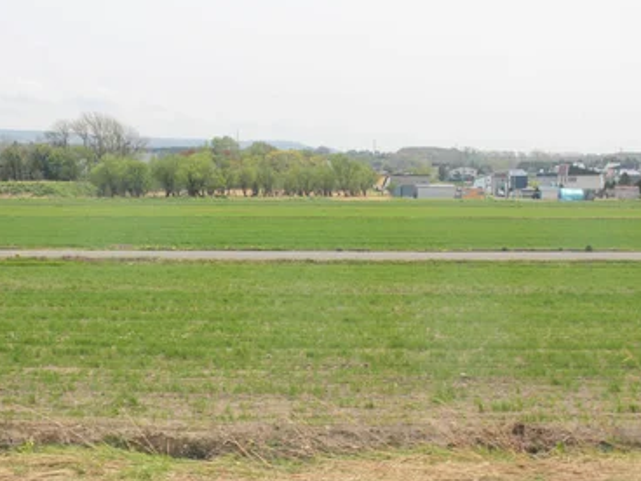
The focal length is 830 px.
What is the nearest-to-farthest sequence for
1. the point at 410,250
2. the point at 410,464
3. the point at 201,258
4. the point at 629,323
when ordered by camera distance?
1. the point at 410,464
2. the point at 629,323
3. the point at 201,258
4. the point at 410,250

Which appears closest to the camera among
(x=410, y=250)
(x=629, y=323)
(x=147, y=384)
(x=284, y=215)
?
(x=147, y=384)

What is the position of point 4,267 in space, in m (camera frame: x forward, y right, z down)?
(24.74, -9.64, 0.83)

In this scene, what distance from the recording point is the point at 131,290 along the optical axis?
19716mm

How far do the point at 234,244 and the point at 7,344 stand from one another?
22101mm

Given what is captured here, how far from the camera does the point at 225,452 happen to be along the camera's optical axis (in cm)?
768

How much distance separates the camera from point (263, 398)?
9.96 meters

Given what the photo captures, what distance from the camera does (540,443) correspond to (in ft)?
26.4

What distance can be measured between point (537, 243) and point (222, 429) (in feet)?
106

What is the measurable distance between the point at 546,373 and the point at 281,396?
12.6 feet

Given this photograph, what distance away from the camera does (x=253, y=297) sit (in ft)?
61.6

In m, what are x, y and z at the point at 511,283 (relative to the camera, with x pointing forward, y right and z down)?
(22.32, 5.07, 1.14)

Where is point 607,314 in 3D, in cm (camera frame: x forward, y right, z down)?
(1680, 570, 148)

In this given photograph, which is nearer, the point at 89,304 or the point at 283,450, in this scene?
the point at 283,450

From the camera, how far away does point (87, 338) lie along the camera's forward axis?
1340 centimetres

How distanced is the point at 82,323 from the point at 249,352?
403 centimetres

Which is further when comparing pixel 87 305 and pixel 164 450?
pixel 87 305

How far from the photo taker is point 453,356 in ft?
41.1

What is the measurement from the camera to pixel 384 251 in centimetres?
3252

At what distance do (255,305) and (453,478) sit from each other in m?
11.2

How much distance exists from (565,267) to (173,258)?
1284cm

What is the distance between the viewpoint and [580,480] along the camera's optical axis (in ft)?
21.3

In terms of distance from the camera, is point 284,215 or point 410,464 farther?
point 284,215
